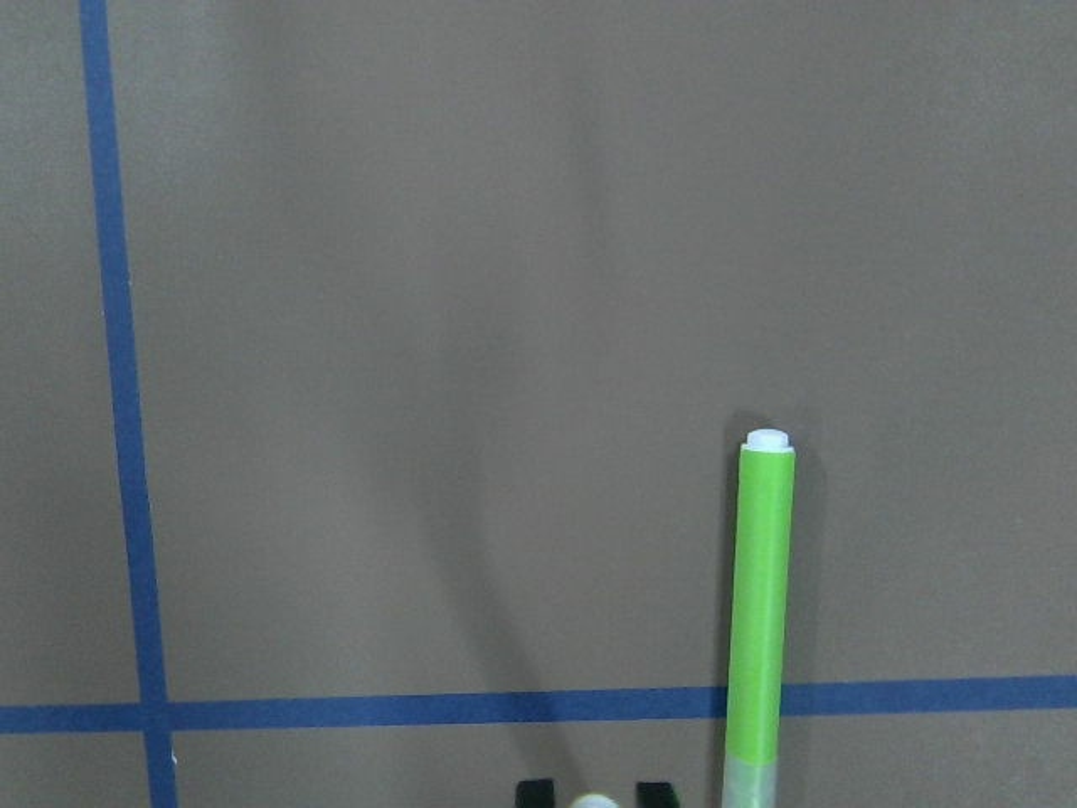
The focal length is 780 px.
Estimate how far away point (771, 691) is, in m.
0.232
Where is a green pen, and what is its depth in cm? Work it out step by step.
Pixel: (764, 495)
Edge pixels: (732, 617), (783, 620)
Apparent size = √((783 - 732)² + (620 - 617)²) = 51 px
Real size ≈ 1.5 cm
Distance = focal length × real size / apparent size = 780 × 1.5 / 51 = 22.9 cm
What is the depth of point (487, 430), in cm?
25.2
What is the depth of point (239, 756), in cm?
26.6
